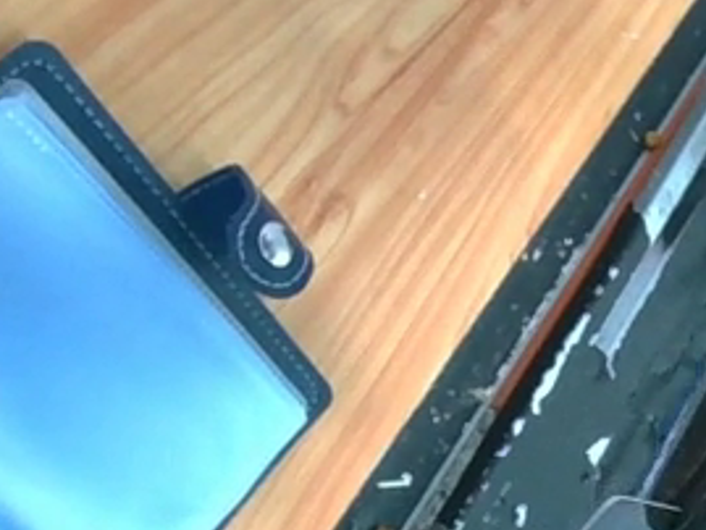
depth of pixel (77, 491)
(Unit: inches) Reply in plain English.
=> Around 9.8 inches.
Please compute the straight-line distance between pixel (140, 3) and pixel (77, 491). (Unit: inches) Reply in plain English.
=> The distance is about 4.3 inches.
From the camera, how far is pixel (69, 195)? (Unit: inches) Reply in plain English.
=> Depth: 9.8 inches.
Quick one: depth of pixel (274, 518)? (Unit: inches) Reply in plain English.
=> Depth: 11.6 inches.
Measure pixel (274, 518) to pixel (69, 195), straight line. (Unit: inches) Reply in plain English.
=> It comes to 3.8 inches.
